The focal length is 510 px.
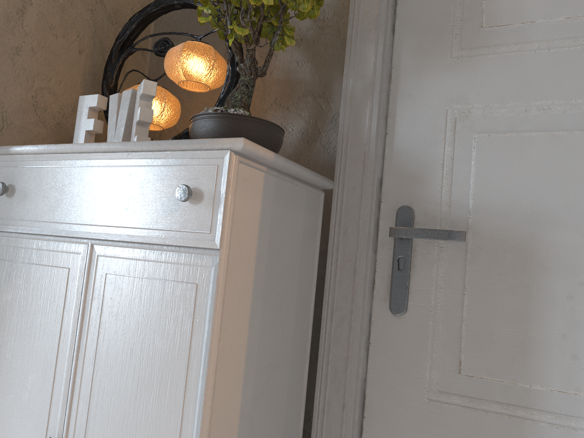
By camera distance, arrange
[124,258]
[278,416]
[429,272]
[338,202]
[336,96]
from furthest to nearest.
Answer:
1. [336,96]
2. [338,202]
3. [429,272]
4. [278,416]
5. [124,258]

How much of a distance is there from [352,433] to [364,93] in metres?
0.72

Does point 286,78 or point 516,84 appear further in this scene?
point 286,78

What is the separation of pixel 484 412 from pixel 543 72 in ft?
2.18

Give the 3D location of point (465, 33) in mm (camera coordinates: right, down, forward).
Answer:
(320, -393, 1068)

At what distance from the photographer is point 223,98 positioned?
44.5 inches

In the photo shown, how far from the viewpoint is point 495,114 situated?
1.02 m

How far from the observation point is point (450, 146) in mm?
1048

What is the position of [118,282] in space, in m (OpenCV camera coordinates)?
(-0.34, 0.11, 0.87)

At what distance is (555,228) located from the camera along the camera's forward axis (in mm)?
943

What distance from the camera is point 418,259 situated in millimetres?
1045

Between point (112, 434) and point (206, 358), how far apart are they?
0.75 feet

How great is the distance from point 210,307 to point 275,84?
70cm

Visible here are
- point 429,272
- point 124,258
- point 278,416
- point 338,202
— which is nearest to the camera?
point 124,258

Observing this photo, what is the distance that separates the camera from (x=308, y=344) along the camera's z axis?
41.4 inches

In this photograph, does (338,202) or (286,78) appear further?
(286,78)

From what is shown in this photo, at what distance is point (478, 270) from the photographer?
3.25ft

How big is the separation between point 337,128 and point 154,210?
0.51 meters

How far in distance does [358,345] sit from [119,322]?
1.54 feet

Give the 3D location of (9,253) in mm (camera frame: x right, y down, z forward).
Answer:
(-605, 69, 1005)

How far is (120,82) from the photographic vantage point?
1.40 m

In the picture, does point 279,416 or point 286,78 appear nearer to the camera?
point 279,416

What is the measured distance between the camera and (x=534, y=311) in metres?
0.94
